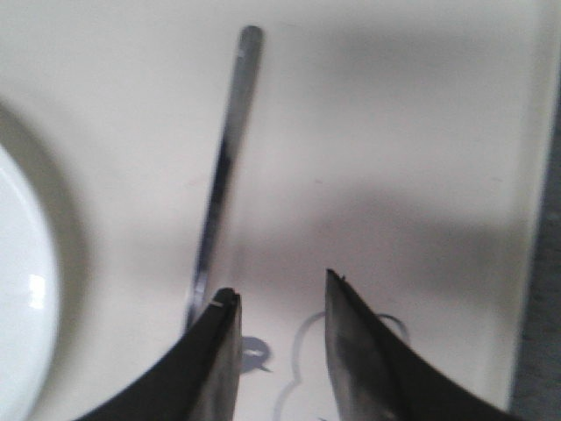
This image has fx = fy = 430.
point <445, 393> depth from viewpoint (millimeters) ... 67
measured depth of point <444, 201> (millimeters) ... 182
lens-to-point <194, 144> distance (millimeters) ... 181
